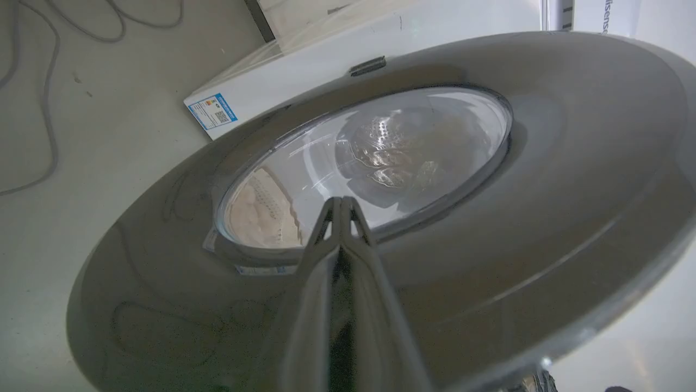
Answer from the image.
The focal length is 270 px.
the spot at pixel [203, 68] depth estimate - 686 millimeters
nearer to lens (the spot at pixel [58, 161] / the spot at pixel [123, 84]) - the spot at pixel [58, 161]
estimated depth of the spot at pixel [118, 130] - 500 millimeters
